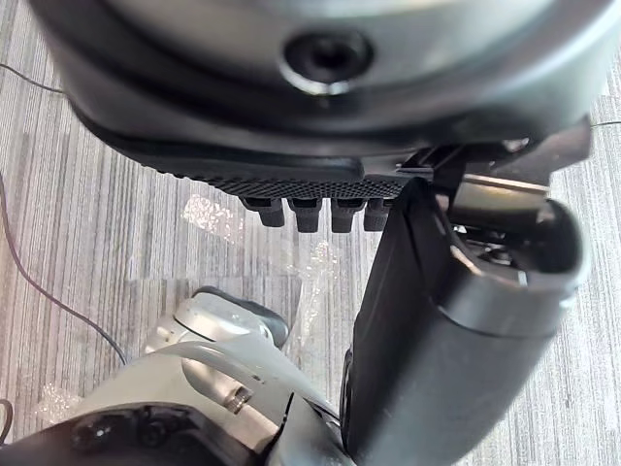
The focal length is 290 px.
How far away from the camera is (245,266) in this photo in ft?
1.984

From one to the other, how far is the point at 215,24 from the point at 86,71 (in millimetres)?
24

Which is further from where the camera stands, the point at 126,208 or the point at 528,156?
the point at 126,208

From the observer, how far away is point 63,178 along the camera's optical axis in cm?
57.9

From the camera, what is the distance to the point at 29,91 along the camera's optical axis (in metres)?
0.580

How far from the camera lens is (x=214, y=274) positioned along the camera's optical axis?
600 millimetres

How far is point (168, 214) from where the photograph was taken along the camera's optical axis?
1.957 feet

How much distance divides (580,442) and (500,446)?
7.68 inches

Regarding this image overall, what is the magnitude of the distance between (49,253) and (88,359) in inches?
8.83

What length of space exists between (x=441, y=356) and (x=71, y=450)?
0.086 meters

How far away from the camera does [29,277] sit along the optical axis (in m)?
0.562

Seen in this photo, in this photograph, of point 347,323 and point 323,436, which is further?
point 347,323

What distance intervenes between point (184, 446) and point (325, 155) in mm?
82

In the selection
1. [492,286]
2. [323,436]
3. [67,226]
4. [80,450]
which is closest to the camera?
[492,286]

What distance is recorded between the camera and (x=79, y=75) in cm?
4.7

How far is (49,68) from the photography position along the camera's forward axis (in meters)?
0.590

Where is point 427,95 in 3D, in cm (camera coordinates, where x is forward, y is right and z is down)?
(4.2, 1.5, -2.2)

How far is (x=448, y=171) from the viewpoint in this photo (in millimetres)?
52

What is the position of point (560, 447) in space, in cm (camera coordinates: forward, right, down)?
(60.4, 50.2, 42.0)

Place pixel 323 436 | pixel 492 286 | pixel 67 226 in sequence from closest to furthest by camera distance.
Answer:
pixel 492 286
pixel 323 436
pixel 67 226

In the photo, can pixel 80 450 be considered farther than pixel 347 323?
No

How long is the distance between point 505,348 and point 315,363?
0.619 meters

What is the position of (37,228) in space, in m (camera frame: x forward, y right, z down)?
(0.568, -0.568, -0.040)
